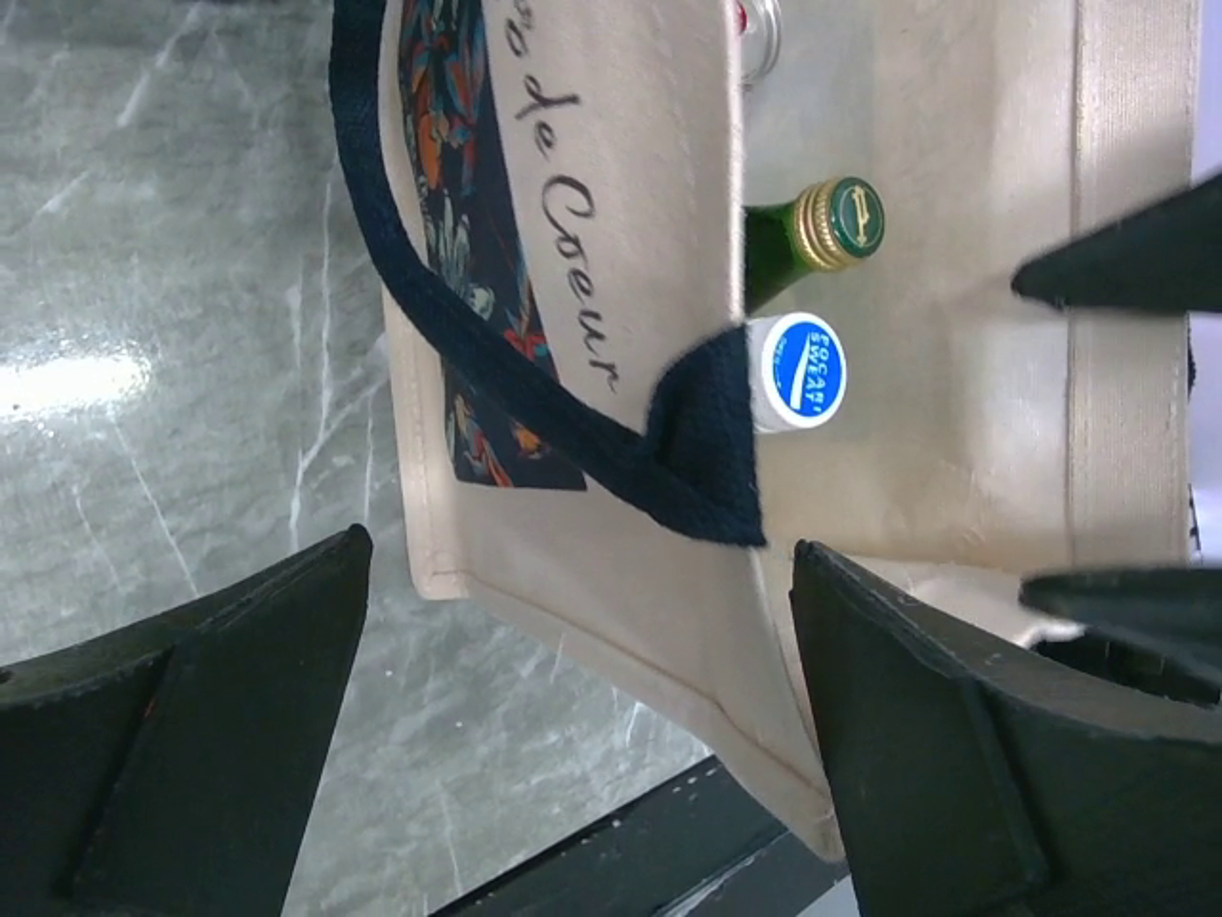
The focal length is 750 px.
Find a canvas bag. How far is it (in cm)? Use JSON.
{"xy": [541, 151], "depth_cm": 17.1}
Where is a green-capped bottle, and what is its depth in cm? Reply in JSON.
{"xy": [816, 234], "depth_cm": 23.1}
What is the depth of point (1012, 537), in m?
0.22
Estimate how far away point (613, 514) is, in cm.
20.3
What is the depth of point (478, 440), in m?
0.28
